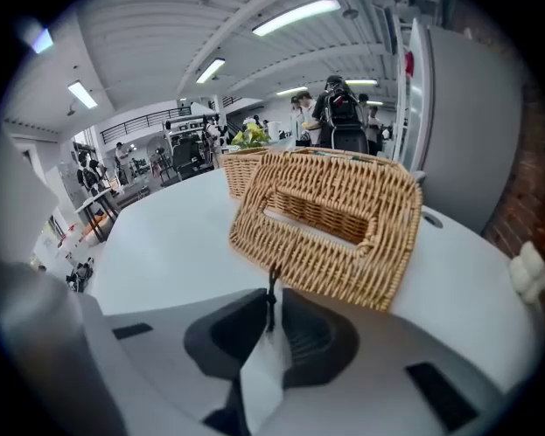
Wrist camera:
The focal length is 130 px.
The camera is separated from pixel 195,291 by 4.7 inches.
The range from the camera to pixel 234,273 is 5.3 inches.
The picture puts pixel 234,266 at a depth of 5.7 inches.
